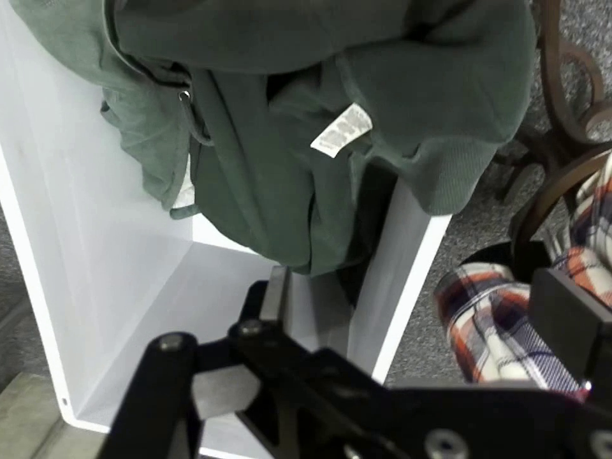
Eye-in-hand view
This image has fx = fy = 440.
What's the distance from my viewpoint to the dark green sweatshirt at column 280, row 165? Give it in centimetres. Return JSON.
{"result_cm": 56.2}

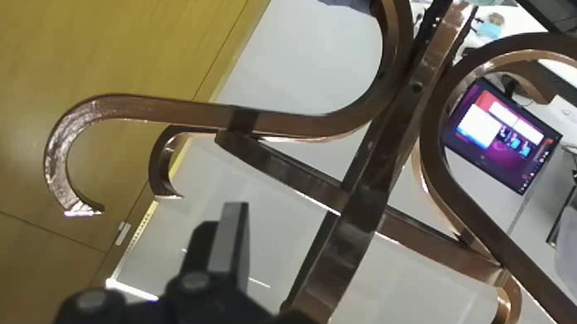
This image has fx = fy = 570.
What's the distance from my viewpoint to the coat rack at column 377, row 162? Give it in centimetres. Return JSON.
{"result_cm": 46.5}

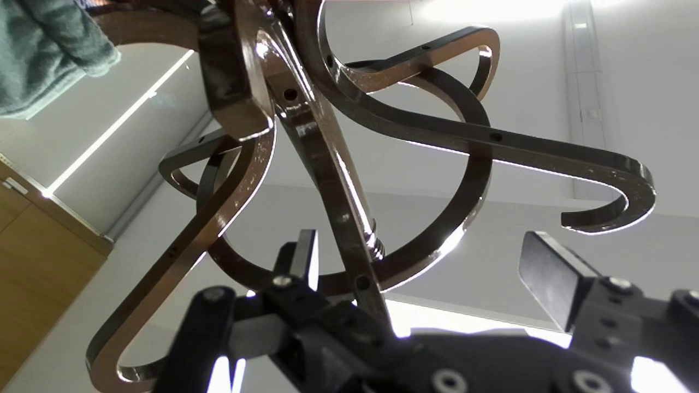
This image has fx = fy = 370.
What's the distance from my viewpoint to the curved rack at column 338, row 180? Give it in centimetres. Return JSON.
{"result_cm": 25.3}

